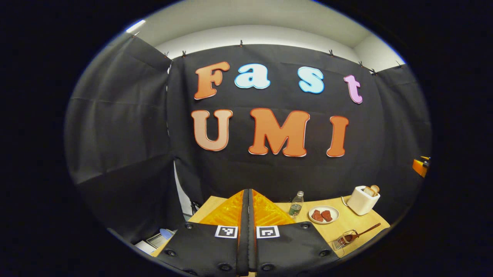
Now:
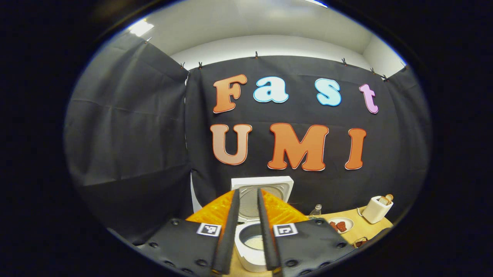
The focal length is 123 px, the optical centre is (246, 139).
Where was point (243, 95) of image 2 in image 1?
[225, 82]
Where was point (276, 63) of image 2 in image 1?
[260, 51]
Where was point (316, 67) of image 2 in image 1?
[301, 56]
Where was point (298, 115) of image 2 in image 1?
[280, 102]
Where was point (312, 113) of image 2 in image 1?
[294, 100]
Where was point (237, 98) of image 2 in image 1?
[218, 84]
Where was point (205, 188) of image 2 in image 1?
[188, 176]
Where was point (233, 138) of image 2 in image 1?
[214, 124]
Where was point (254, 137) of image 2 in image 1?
[235, 122]
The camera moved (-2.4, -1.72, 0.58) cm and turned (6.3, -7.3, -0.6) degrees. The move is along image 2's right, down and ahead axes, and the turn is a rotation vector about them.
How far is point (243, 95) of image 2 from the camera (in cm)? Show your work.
Match in image 1: (225, 82)
Lens distortion: too large to triangulate
Depth ≈ 79.8 cm
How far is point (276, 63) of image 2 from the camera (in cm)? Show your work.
Match in image 1: (260, 51)
Lens distortion: too large to triangulate
Depth ≈ 73.4 cm
